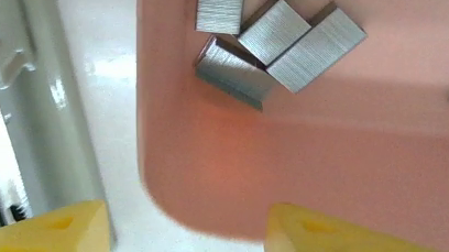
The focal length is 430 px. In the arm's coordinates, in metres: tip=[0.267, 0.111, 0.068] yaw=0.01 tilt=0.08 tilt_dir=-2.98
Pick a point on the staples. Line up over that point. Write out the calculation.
Staples: at (272, 23)
Where the gripper would land: (195, 140)
Error right in the image ≈ 0.020 m
Error up in the image ≈ 0.029 m
Image right, in the arm's axes = (cos(yaw), sin(yaw)) = (cos(0.01), sin(0.01)) = (1.000, 0.010)
Image up, in the arm's axes = (-sin(yaw), cos(yaw)) = (-0.010, 1.000)
Move = error right * image right + error up * image up = 0.020 * (1.000, 0.010) + 0.029 * (-0.010, 1.000) = (0.020, 0.029) m
Goal = tip + move = (0.267, 0.111) + (0.020, 0.029) = (0.287, 0.140) m
Length of the move = sqrt(0.020^2 + 0.029^2) = 0.035 m
Lined up before moving (within 0.02 m)? 0.035 >= 0.02, so no
